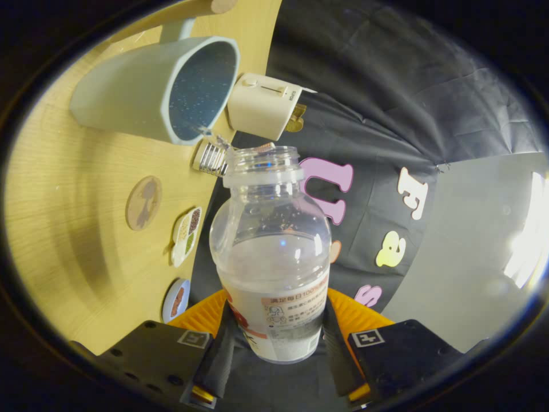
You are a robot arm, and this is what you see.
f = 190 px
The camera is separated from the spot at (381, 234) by 92.2 centimetres.
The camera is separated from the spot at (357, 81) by 61.3 centimetres.
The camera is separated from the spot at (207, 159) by 32.6 centimetres.
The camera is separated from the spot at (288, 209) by 8.6 centimetres.
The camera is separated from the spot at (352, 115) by 82.4 centimetres.
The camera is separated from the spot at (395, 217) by 93.7 centimetres.
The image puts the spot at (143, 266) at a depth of 22.1 centimetres.
